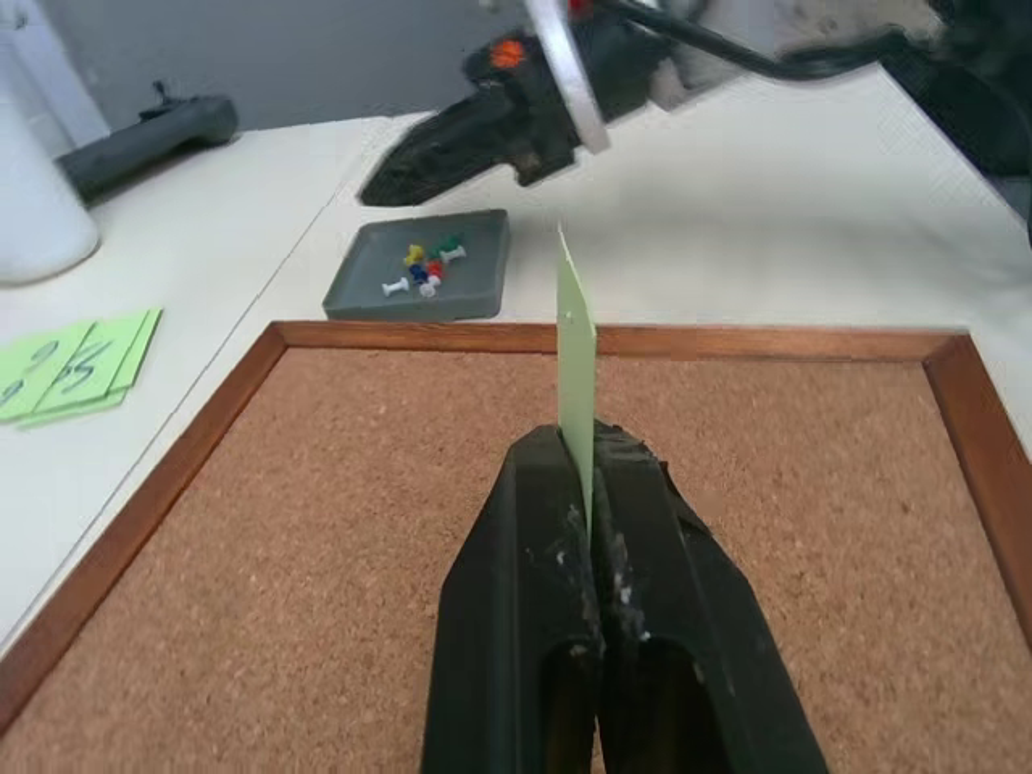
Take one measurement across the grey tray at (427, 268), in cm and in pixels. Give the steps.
Actual size ~ 9.3 cm
Endpoints: (336, 276), (505, 262)
Size in the image = sqrt((505 - 336)**2 + (276 - 262)**2) = 170 px
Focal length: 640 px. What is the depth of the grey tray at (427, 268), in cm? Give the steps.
Depth = focal length * actual size / size in the image = 640 * 9.3 / 170 = 35.0 cm
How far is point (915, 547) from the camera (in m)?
0.175
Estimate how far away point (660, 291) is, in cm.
29.7
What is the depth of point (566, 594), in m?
0.060
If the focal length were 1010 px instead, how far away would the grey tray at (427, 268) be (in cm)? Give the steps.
Depth = focal length * actual size / size in the image = 1010 * 9.3 / 170 = 55.3 cm
